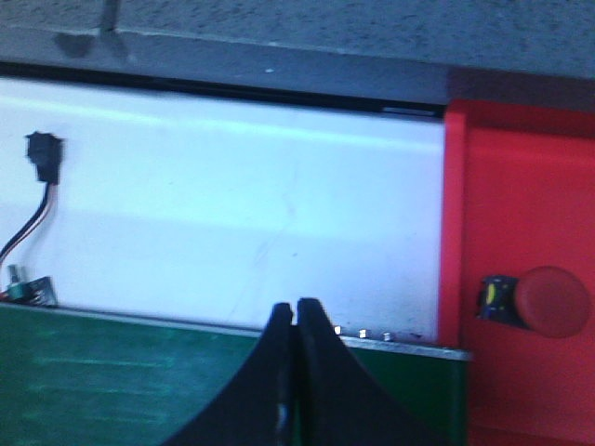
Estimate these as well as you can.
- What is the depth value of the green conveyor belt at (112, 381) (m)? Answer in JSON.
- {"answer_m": 0.253}
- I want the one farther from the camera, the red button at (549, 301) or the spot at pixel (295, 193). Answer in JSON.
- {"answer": "spot at pixel (295, 193)"}
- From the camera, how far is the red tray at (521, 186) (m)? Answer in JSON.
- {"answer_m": 0.336}
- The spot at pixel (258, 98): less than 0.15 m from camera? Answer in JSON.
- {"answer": false}
